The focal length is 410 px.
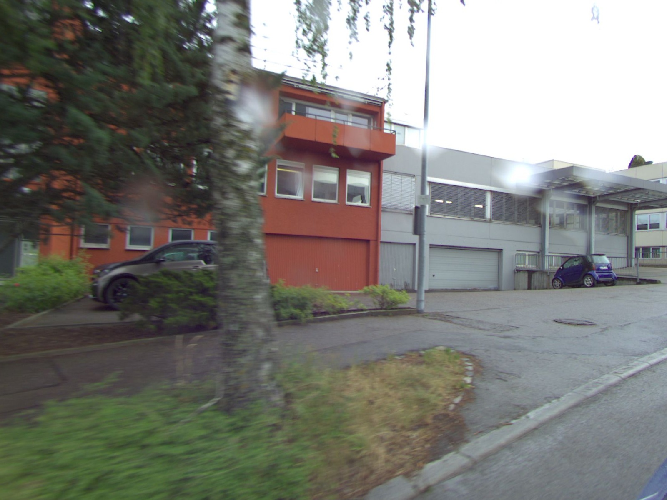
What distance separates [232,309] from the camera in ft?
20.0

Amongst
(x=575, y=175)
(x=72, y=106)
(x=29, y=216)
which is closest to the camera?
(x=72, y=106)

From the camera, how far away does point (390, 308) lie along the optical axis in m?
8.73

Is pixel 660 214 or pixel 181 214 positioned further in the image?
pixel 660 214

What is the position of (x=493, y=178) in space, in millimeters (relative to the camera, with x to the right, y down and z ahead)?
(9698, -4140, 24490)

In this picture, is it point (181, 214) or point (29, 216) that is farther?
point (181, 214)

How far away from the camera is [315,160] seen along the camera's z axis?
1954 cm

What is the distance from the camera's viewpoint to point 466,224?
23712 millimetres

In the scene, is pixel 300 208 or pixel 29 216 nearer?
pixel 29 216

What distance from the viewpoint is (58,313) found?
27.3 ft

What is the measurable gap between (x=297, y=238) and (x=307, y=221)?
926 millimetres

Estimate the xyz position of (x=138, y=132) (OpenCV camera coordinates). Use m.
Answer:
(-2.34, -1.36, 5.10)

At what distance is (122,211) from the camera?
18.1ft

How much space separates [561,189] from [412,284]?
11626 mm

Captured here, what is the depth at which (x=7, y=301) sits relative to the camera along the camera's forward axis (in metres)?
8.12

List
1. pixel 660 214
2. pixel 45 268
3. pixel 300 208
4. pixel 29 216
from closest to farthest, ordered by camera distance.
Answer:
pixel 29 216 → pixel 45 268 → pixel 300 208 → pixel 660 214

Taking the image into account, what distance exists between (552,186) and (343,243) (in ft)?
48.9

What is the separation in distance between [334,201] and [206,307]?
14393mm

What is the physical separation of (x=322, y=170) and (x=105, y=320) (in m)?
14.1

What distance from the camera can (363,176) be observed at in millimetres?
20572

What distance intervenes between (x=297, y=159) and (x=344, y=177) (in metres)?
2.41

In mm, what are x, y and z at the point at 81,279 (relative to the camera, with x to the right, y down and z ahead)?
(-5977, 673, 10202)

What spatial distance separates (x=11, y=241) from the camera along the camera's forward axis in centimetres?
551
